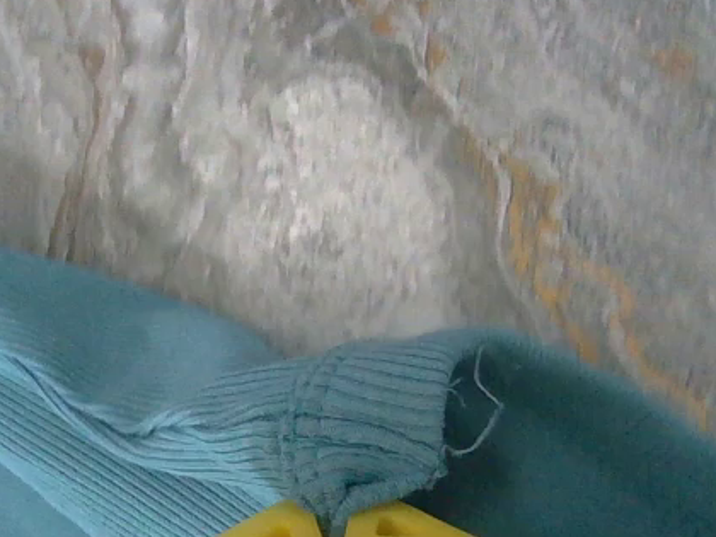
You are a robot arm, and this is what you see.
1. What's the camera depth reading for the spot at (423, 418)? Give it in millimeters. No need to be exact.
103
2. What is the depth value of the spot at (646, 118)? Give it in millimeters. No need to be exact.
137
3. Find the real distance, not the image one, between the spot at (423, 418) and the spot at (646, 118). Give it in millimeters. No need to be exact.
80
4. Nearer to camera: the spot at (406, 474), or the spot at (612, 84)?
spot at (406, 474)
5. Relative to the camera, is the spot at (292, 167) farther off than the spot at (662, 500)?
Yes
